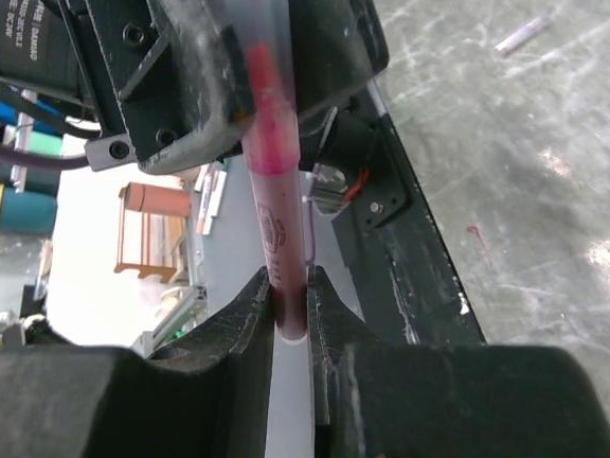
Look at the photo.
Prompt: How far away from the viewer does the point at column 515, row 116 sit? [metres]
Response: 0.342 metres

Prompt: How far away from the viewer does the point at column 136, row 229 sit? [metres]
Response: 2.314 metres

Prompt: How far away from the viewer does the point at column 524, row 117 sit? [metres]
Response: 0.335 metres

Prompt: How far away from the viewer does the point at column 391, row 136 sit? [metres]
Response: 0.455 metres

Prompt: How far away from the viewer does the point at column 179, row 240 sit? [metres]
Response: 2.226 metres

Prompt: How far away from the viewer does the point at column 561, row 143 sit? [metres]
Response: 0.309 metres

